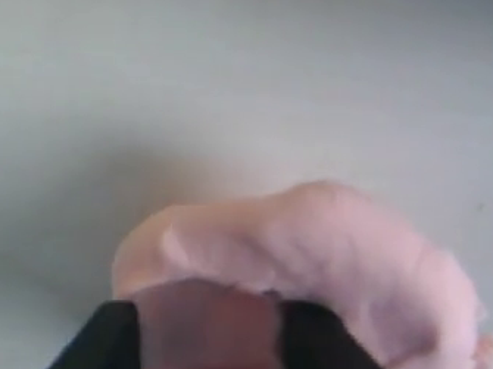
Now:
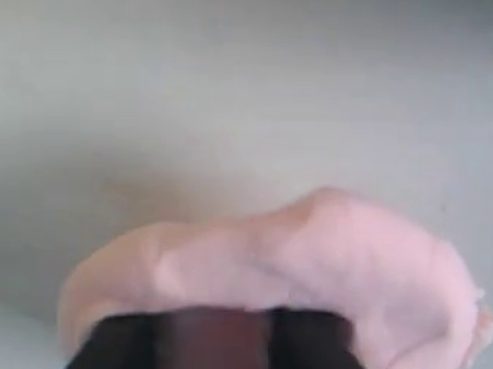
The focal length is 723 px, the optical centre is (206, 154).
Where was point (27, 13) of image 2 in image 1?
out of view
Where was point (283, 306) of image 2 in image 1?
moved
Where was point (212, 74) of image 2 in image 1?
[258, 45]
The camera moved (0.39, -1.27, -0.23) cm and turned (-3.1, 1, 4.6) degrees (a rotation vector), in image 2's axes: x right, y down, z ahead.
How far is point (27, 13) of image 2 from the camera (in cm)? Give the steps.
Match in image 1: out of view, so can't triangulate
Depth by eye: about 13.0 cm
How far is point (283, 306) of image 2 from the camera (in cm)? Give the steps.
Match in image 1: it moved, so can't triangulate
Depth by eye: about 11.1 cm
